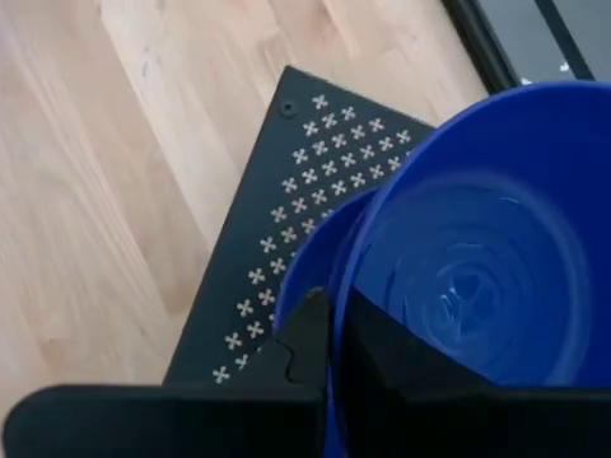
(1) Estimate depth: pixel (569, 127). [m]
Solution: 0.130
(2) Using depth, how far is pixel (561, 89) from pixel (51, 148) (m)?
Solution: 0.336
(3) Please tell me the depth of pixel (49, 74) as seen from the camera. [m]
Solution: 0.321
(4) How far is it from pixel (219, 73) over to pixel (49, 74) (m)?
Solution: 0.137
